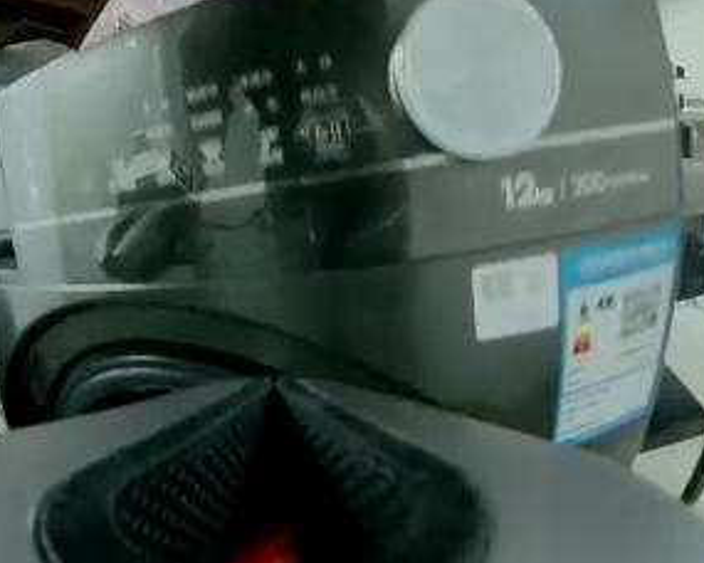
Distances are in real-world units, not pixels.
The segment joining the point at (453, 208) and the point at (317, 109) has a length of 3 inches.
The range from the camera to the point at (285, 67) is 5 inches.
As far as I can tell, the point at (445, 40) is 5 inches from the camera.
From the viewpoint of this photo, the point at (317, 109) is 6 inches away.
The camera is separated from the point at (453, 208) by 6 inches.
From the viewpoint of this photo, the point at (574, 141) is 5 inches away.
The actual distance between the point at (574, 141) and the point at (285, 67) is close to 5 inches.
The point at (329, 188) lies at roughly 6 inches from the camera.
